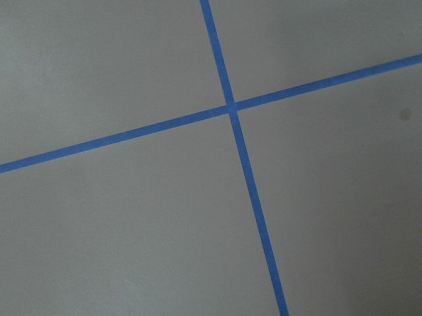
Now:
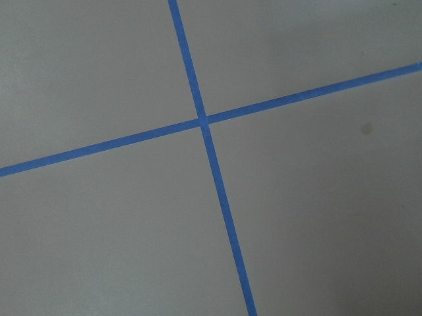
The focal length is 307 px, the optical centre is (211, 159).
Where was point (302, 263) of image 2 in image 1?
[335, 254]
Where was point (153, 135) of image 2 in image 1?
[181, 122]
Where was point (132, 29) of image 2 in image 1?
[159, 14]
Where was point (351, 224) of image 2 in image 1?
[387, 214]
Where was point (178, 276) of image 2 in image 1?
[206, 265]
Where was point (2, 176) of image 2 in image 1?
[33, 164]
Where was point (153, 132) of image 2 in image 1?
[181, 120]
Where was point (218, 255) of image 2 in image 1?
[247, 244]
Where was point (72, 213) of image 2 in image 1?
[101, 201]
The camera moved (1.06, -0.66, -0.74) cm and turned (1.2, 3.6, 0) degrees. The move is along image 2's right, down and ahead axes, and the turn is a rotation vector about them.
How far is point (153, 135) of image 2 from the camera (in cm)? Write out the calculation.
In image 1: (181, 122)
Lens distortion: small
With the camera's turn undone = (181, 122) rotated by (-1.2, -3.6, 0) degrees = (161, 128)
Shift in x = 161 - 153 = 8 px, too small to triangulate
Estimated depth ≈ 36.2 cm
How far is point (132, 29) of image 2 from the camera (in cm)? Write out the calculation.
In image 1: (159, 14)
Lens distortion: small
With the camera's turn undone = (159, 14) rotated by (-1.2, -3.6, 0) degrees = (140, 20)
Shift in y = 20 - 29 = -9 px, too small to triangulate
Estimated depth ≈ 36.0 cm
